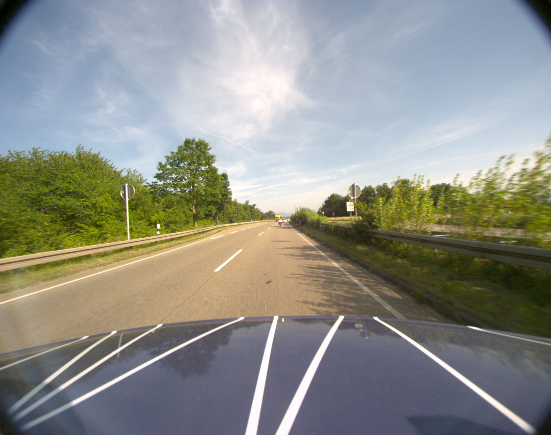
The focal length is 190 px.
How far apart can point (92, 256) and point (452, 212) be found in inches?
427

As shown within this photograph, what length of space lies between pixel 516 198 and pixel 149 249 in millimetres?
13213

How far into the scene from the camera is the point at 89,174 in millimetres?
23409

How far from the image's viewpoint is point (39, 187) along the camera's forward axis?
20721mm

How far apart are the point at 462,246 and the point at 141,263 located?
33.1ft

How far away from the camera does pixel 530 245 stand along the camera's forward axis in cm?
309

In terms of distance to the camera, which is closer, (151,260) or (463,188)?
(463,188)

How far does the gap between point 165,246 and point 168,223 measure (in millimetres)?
7394

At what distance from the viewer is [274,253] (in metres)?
9.19

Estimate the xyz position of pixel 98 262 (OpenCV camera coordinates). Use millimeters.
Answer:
(-6929, 1674, 7527)

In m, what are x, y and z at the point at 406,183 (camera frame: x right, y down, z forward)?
(47.49, -13.13, 70.60)

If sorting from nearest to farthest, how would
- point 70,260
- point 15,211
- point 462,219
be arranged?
point 462,219
point 70,260
point 15,211

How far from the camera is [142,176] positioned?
3177 centimetres

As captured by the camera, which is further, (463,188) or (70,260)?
(70,260)

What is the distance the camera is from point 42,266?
550 cm

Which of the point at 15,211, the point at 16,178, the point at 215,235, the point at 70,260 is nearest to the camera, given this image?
the point at 70,260

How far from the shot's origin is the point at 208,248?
11496 millimetres

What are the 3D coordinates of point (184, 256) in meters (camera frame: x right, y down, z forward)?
(-4.24, 1.71, 8.91)

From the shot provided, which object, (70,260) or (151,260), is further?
(151,260)

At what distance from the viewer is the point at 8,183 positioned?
776 cm

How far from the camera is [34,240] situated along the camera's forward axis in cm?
790

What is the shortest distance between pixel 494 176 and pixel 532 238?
1.26 m

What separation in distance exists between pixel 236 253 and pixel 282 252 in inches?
87.1
